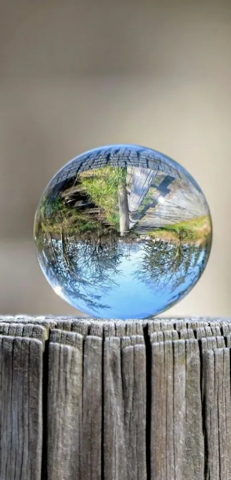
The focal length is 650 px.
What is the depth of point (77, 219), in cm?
29.2
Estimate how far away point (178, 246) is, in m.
0.299
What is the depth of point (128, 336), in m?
0.278
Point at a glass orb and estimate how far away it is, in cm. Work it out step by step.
Location: (123, 232)
Edge pixels: (35, 237), (211, 225)
Span in pixels = √((211 - 35)² + (237 - 225)²) = 176 px
Real span ≈ 8.0 cm
Depth = focal length · real span / span in pixels = 650 · 8.0 / 176 = 29.5 cm
